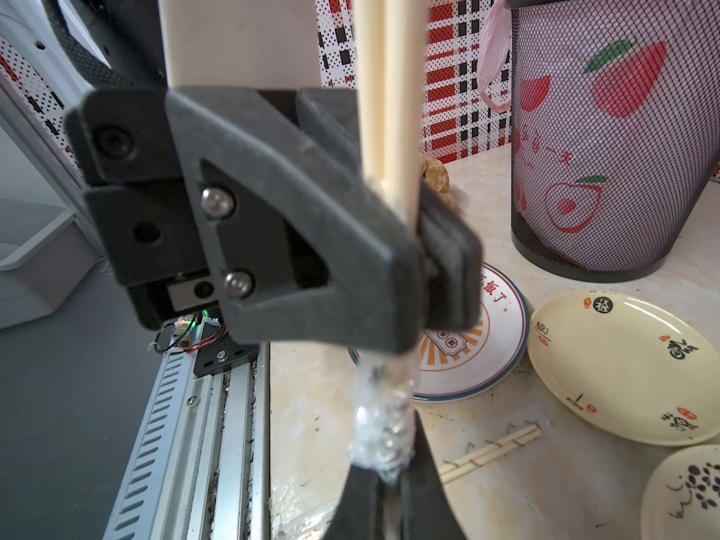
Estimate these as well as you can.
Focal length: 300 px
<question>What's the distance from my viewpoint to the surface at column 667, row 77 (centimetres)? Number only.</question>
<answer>21</answer>
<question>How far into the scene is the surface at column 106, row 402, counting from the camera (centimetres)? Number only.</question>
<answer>38</answer>
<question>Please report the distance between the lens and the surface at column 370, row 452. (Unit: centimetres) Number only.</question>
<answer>7</answer>
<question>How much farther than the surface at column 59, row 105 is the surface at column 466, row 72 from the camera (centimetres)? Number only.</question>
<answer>11</answer>
